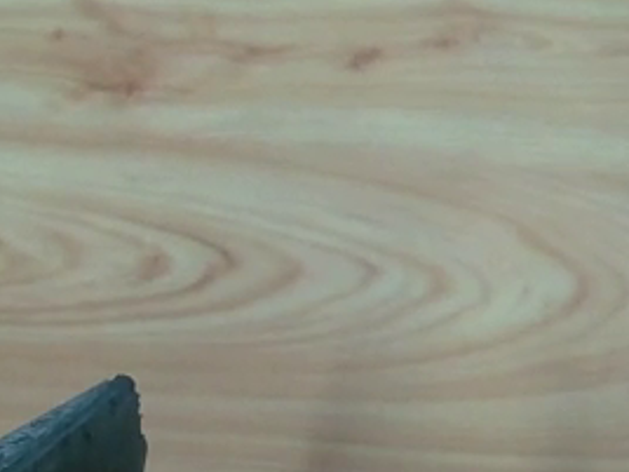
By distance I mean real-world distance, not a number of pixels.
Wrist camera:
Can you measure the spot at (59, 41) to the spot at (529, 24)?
13.4 centimetres

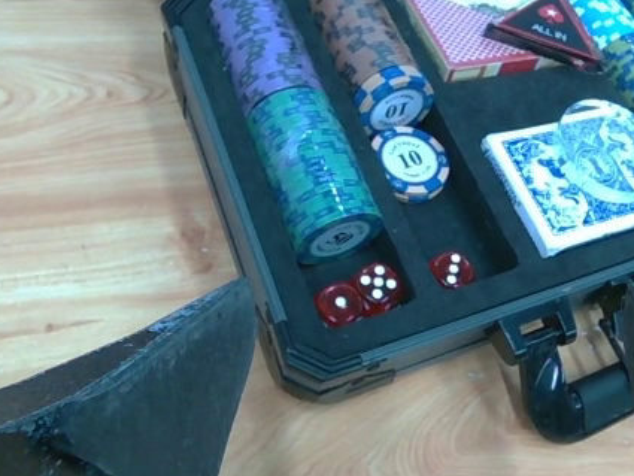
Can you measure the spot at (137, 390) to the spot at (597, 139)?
26.9 centimetres

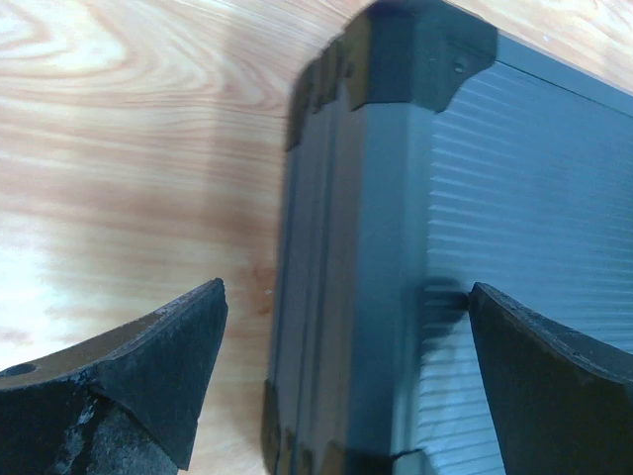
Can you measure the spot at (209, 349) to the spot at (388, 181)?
7.7 centimetres

